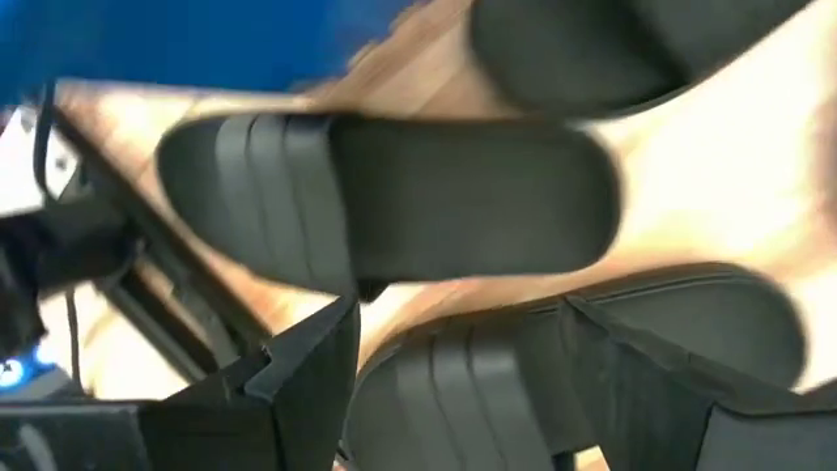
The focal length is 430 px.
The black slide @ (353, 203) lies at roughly 23.8 centimeters from the camera.
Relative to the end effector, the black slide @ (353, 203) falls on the left.
